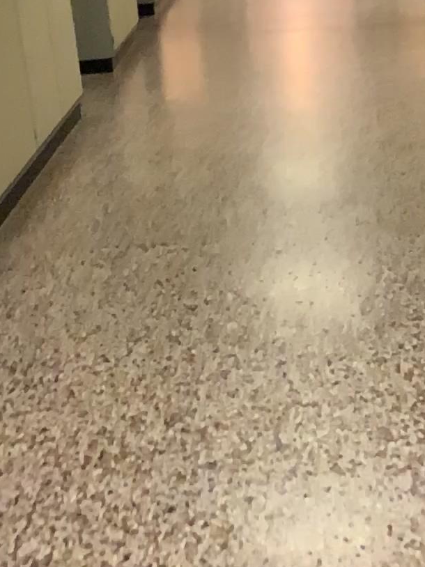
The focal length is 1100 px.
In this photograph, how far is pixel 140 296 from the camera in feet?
12.9

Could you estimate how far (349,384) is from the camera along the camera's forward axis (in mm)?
3175

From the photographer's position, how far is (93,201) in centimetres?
493

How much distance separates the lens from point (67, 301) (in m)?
3.94

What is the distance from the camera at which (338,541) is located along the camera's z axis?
2.48 meters

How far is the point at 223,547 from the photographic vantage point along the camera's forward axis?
2.50m
